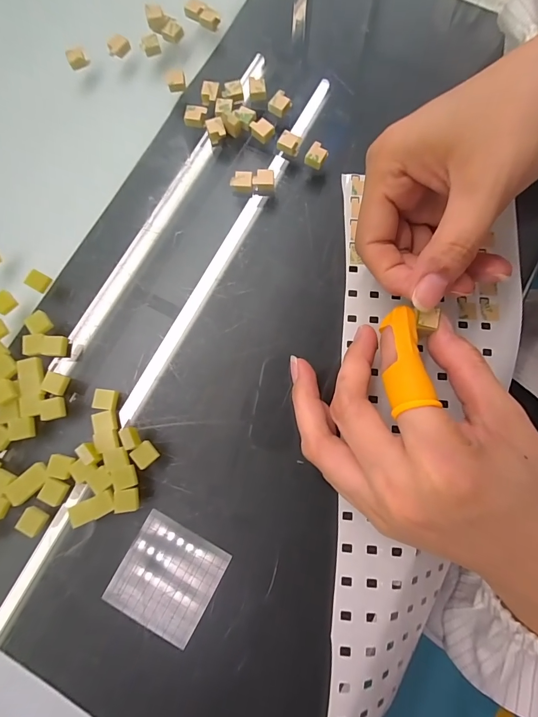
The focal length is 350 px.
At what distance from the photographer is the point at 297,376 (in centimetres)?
17.2

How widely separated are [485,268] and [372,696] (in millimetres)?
207

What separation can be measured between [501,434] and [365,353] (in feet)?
0.21

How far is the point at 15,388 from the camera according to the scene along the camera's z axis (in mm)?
182

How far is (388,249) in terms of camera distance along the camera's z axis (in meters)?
0.17

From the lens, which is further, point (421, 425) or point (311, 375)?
point (311, 375)

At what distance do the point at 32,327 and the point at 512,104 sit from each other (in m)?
0.24

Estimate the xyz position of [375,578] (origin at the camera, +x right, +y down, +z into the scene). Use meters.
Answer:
(0.051, 0.105, 0.168)

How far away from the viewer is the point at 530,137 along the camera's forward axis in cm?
13.3

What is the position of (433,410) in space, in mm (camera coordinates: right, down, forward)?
(63, 20, 134)

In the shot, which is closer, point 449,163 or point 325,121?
point 449,163

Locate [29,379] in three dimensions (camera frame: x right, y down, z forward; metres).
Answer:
(-0.127, 0.011, 0.186)

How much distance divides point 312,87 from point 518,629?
53.38 inches

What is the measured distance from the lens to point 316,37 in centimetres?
96.4

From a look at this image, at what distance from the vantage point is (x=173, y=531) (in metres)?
2.22

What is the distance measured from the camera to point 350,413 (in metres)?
0.15

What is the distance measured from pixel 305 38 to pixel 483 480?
1246 mm

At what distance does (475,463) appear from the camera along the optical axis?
0.12m

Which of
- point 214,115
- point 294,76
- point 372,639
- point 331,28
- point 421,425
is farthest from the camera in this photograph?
point 294,76

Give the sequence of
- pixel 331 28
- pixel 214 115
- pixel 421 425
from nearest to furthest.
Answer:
pixel 421 425 < pixel 214 115 < pixel 331 28

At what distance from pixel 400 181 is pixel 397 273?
0.128 ft

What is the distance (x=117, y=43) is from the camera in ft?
0.73

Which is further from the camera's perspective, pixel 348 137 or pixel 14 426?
pixel 348 137
